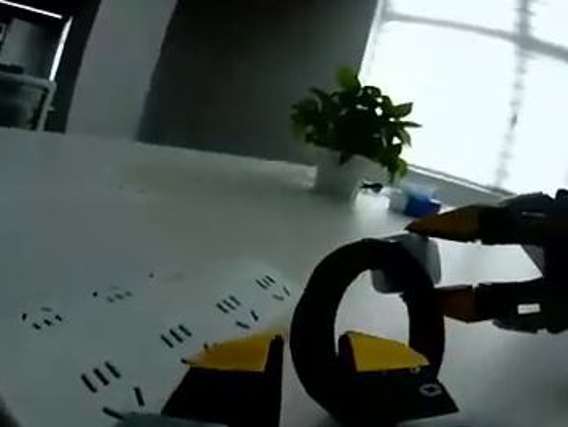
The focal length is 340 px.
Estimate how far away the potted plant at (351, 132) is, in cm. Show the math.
Real size ≈ 29.8 cm
Edge pixels: (316, 146), (411, 109)
Apparent size = √((411 − 316)² + (146 − 109)²) = 102 px
Distance = focal length × real size ÷ apparent size = 340 × 29.8 ÷ 102 = 99.3 cm
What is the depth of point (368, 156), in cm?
90.7
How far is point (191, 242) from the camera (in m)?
0.325
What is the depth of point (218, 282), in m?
0.198
